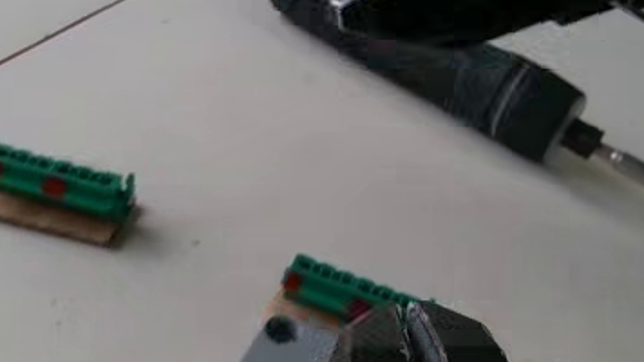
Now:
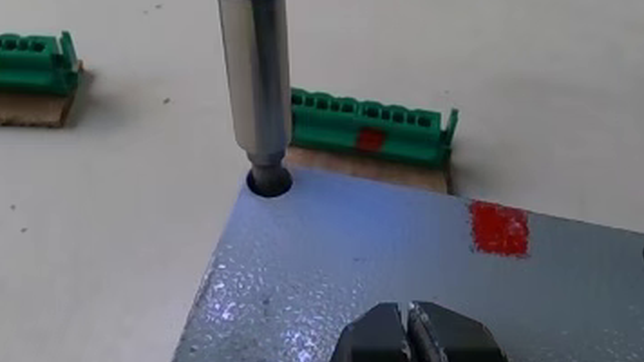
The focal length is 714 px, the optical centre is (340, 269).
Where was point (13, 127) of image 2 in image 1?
[69, 240]
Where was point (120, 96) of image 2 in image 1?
[160, 231]
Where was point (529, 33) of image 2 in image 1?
[506, 244]
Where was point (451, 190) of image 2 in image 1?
out of view
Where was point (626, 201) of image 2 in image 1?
out of view
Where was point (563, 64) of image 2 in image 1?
[530, 275]
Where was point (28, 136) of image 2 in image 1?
[79, 250]
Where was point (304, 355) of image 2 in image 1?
out of view
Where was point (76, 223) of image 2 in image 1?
[105, 329]
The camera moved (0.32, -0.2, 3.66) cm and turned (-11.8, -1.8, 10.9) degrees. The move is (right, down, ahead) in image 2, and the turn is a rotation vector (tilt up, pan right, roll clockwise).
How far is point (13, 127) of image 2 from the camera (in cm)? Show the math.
Match in image 1: (69, 240)
Lens distortion: small
With the camera's turn undone = (69, 240) rotated by (11.8, 1.8, -10.9) degrees = (74, 143)
Shift in x = 74 − 13 = 61 px
Pixels from centre = 74 − 340 = -266 px
Depth = (focal length × move right − pixels from centre × move ahead) / shift = (714 × 0.32 − (-266) × 3.66) / 61 = (228.48 − (-973.56)) / 61 = 1202.04 / 61 = 19.7 cm
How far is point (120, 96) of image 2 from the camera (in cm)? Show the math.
Match in image 1: (160, 231)
Lens distortion: small
With the camera's turn undone = (160, 231) rotated by (11.8, 1.8, -10.9) degrees = (161, 115)
Shift in x = 161 − 120 = 41 px
Pixels from centre = 161 − 340 = -179 px
Depth = (focal length × move right − pixels from centre × move ahead) / shift = (714 × 0.32 − (-179) × 3.66) / 41 = (228.48 − (-655.14)) / 41 = 883.62 / 41 = 21.6 cm
